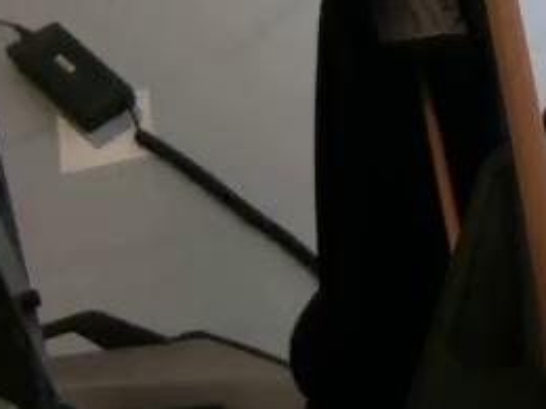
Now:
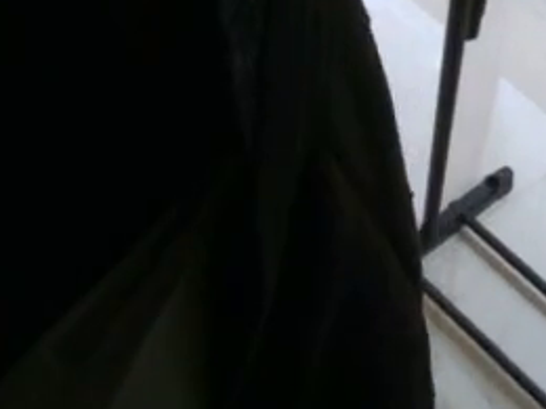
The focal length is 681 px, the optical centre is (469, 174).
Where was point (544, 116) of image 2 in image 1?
out of view
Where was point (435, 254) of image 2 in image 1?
hidden
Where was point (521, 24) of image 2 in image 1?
out of view
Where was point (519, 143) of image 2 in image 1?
out of view
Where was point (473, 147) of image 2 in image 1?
out of view
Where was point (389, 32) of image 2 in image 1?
out of view
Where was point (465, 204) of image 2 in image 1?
out of view
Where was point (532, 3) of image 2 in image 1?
out of view
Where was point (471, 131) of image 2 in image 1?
out of view
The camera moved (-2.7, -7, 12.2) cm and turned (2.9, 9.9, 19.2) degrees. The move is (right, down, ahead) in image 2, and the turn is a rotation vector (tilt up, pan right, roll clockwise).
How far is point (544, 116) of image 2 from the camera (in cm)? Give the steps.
Same point in image 1: out of view, so can't triangulate
Depth: about 104.0 cm
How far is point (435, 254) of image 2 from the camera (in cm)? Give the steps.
Same point in image 1: hidden, so can't triangulate
Depth: about 91.2 cm
